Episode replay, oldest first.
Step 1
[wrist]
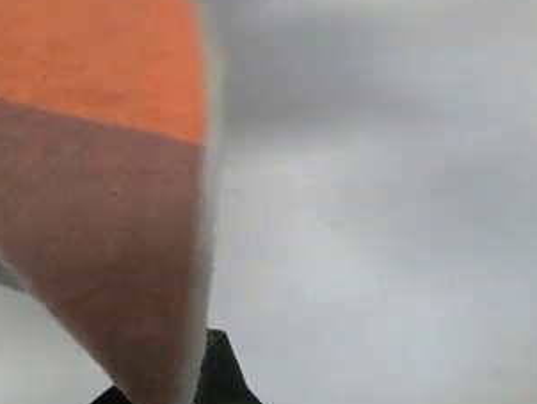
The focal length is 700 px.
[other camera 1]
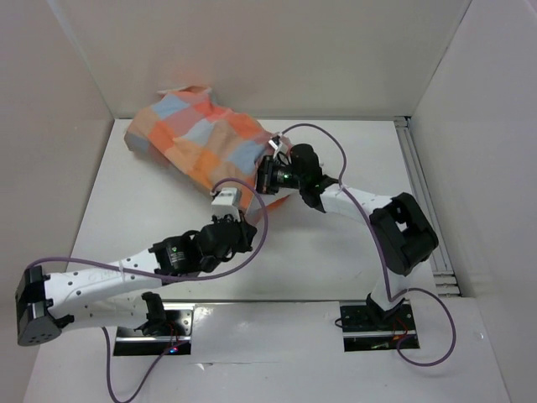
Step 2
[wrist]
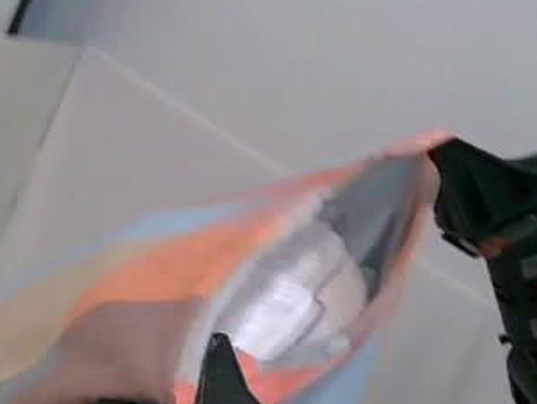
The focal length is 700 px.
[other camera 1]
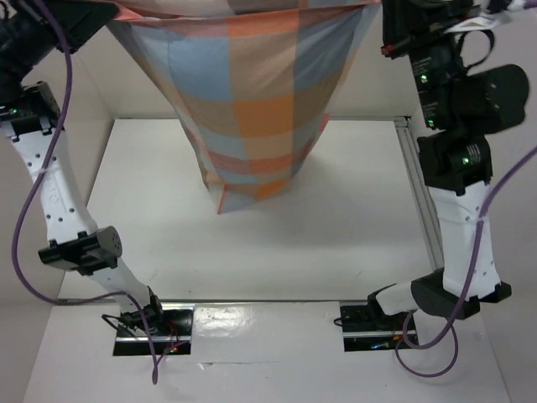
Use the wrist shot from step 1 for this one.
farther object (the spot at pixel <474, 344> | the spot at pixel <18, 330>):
The spot at pixel <474, 344>.
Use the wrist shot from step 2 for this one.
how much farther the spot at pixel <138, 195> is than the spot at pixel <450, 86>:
13.9 centimeters.
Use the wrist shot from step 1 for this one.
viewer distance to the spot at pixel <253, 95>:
38.1 centimeters.
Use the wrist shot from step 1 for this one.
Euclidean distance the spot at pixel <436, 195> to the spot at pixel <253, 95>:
12.7 centimeters.
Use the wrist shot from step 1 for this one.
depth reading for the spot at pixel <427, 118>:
43.4 centimeters.
